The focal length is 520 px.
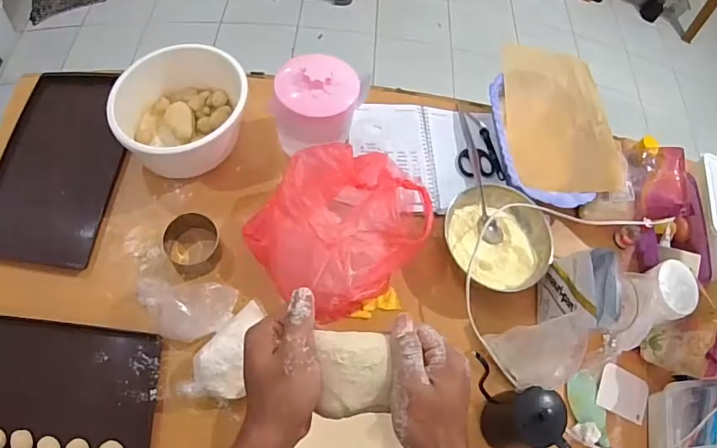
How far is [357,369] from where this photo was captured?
1.273 ft

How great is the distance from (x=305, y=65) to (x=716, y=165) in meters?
0.810

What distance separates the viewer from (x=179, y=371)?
0.663 m

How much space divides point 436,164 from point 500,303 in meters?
0.251

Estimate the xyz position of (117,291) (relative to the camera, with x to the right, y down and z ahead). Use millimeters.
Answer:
(-353, 89, 703)

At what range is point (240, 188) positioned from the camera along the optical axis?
0.801 m

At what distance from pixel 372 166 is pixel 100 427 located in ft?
1.806

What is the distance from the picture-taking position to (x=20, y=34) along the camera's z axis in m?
1.776

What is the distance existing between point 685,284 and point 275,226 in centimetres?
62.1

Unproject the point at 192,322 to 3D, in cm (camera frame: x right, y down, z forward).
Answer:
(-23.1, 13.3, 68.8)

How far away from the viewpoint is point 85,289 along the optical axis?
704 millimetres

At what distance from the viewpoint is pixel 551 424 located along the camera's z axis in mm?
594

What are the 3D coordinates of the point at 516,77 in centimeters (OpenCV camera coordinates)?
(28.2, -27.2, 88.6)

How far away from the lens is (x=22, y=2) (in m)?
1.830

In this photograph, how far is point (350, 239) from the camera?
0.690m

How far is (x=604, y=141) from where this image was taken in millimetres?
841
